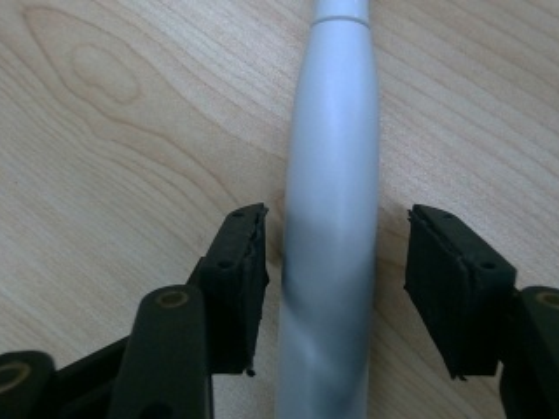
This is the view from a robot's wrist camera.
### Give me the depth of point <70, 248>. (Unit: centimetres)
12.4

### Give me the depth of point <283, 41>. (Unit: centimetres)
11.3

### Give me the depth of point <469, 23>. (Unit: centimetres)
10.6

